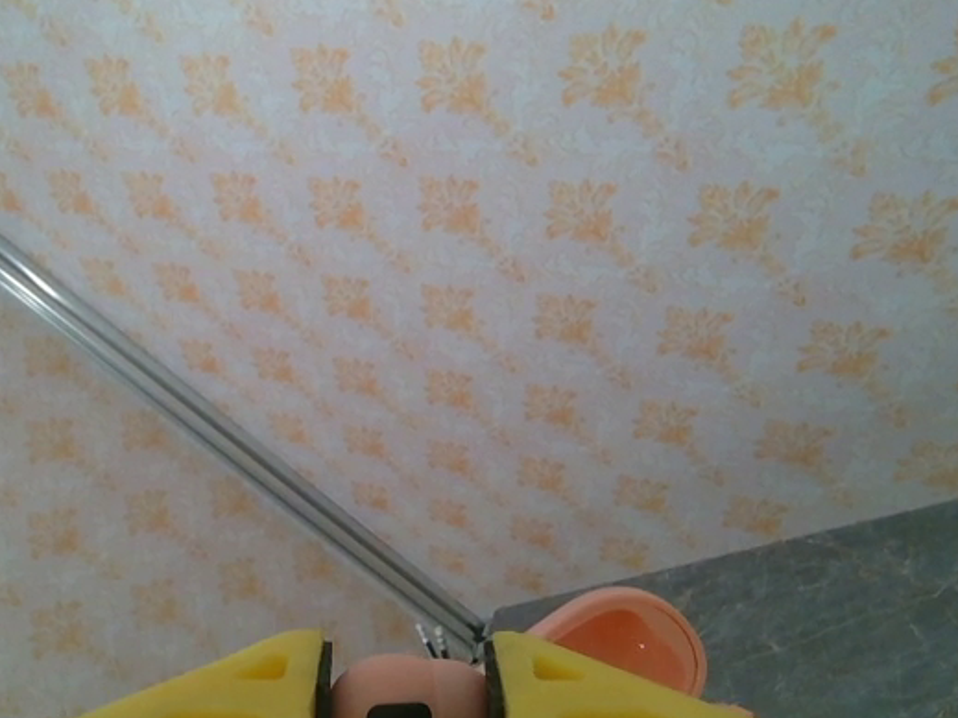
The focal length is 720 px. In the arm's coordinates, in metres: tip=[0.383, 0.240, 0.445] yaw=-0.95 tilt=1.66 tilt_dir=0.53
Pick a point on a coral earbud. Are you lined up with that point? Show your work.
Coral earbud: pixel (408, 715)
Going straight down, the gripper lands at: (416, 667)
Offset right in the image ≈ 0.000 m
Offset up in the image ≈ -0.010 m
Image right, in the arm's axes = (cos(yaw), sin(yaw)) = (cos(-0.95), sin(-0.95)) = (0.582, -0.813)
Image up, in the arm's axes = (-sin(yaw), cos(yaw)) = (0.813, 0.582)
Move = offset right * image right + offset up * image up = 0.000 * (0.582, -0.813) + (-0.010) * (0.813, 0.582) = (-0.008, -0.006) m
Goal = tip + move = (0.383, 0.240) + (-0.008, -0.006) = (0.375, 0.234) m
Distance to move = sqrt((-0.008)^2 + (-0.006)^2) = 0.010 m
Lined up (within 0.02 m)? 0.010 < 0.02, so yes
